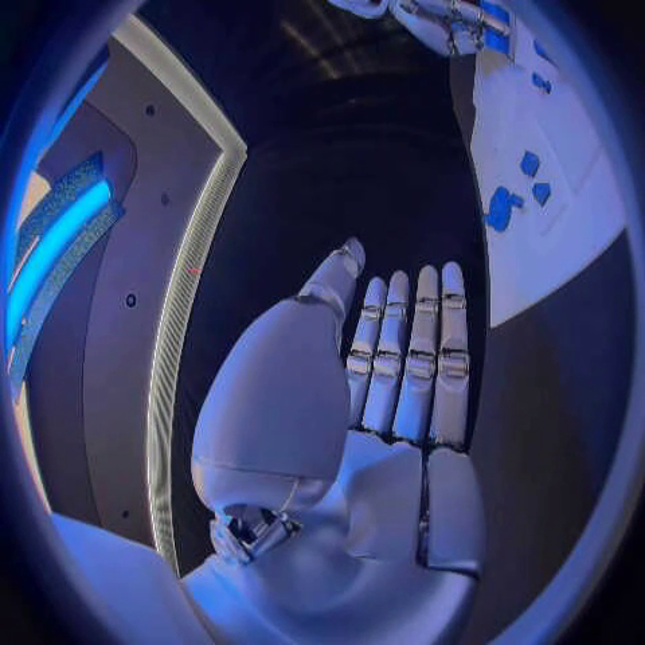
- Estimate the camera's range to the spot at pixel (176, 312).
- 117.0 centimetres
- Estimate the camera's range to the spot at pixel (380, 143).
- 83.5 centimetres
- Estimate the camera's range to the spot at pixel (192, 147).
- 113.4 centimetres
